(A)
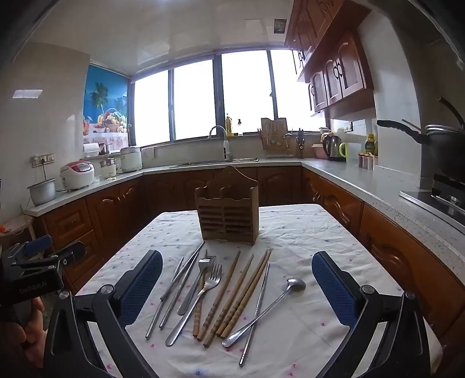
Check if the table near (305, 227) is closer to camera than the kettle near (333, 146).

yes

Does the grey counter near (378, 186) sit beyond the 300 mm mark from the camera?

yes

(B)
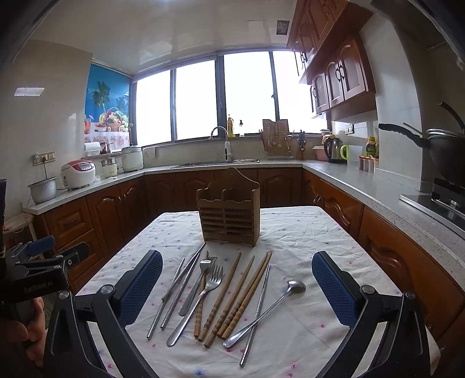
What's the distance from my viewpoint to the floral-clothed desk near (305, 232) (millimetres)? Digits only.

462

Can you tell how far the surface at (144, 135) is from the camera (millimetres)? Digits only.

2168

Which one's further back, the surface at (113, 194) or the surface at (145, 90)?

surface at (145, 90)

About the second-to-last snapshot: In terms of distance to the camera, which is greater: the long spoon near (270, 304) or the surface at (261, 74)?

surface at (261, 74)

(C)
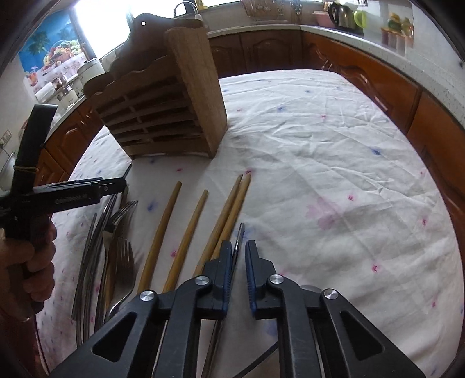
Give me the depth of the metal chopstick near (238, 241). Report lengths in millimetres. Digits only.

130

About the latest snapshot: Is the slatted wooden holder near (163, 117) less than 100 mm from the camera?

no

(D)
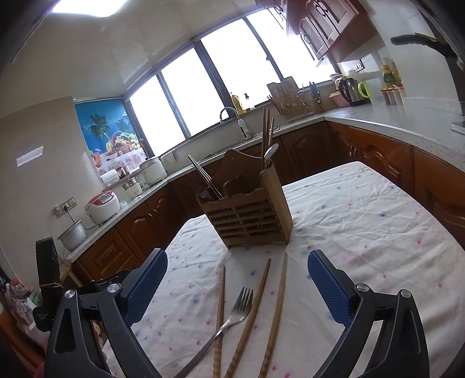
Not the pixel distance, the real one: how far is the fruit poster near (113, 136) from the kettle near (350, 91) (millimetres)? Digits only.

2522

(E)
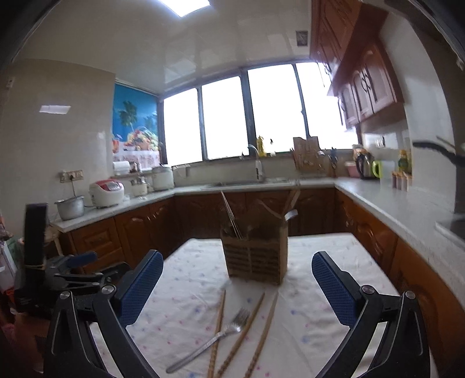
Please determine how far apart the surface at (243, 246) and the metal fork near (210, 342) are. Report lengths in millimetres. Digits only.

224

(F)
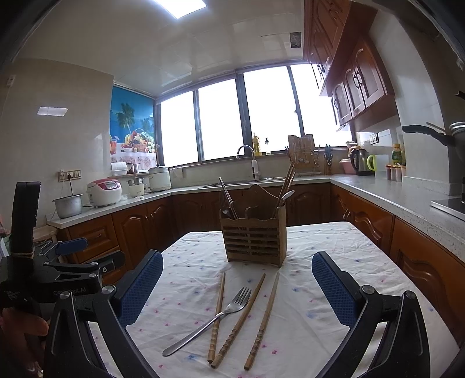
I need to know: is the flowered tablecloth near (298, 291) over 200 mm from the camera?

yes

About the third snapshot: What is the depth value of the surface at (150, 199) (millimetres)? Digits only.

171

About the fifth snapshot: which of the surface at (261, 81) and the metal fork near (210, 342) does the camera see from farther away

surface at (261, 81)

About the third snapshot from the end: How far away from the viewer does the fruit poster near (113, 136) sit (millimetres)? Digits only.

1766

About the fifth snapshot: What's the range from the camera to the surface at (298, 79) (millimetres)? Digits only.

1693

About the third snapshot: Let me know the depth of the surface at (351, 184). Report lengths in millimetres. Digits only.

136

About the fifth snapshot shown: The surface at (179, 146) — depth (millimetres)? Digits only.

2361

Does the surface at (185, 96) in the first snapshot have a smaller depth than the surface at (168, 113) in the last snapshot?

yes

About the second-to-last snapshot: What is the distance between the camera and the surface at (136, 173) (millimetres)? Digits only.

1729

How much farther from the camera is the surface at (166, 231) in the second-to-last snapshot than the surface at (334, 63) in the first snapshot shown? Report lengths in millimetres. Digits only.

707

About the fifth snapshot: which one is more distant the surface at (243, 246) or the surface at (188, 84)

surface at (188, 84)

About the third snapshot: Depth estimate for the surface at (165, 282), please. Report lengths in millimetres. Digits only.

121

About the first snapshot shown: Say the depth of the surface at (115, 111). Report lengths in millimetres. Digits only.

1745

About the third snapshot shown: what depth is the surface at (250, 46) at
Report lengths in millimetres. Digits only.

754

